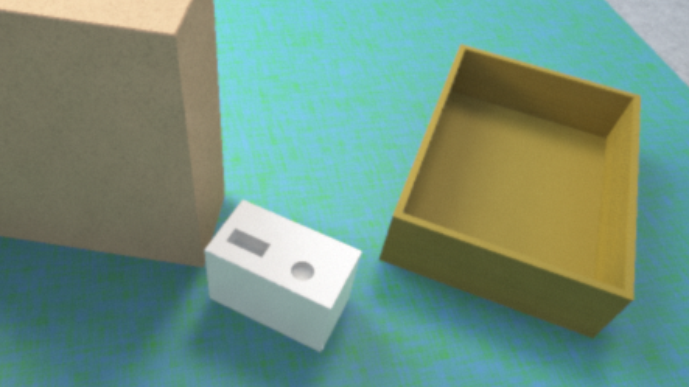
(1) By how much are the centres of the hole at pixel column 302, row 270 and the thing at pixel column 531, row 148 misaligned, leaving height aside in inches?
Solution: 8
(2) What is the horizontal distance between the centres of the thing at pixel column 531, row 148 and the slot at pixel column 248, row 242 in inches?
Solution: 9
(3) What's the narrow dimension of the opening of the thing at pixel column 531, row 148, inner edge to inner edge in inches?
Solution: 6
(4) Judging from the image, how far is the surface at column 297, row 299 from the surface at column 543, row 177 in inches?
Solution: 10
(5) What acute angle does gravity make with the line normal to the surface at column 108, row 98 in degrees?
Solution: 90
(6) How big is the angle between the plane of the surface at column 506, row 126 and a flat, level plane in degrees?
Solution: 0
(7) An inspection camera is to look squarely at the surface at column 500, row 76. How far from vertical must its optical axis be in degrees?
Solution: 90
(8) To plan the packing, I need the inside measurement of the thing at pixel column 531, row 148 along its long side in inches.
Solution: 8
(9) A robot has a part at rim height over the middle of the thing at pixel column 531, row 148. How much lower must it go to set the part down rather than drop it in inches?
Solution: 2
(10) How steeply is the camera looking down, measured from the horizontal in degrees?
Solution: 48
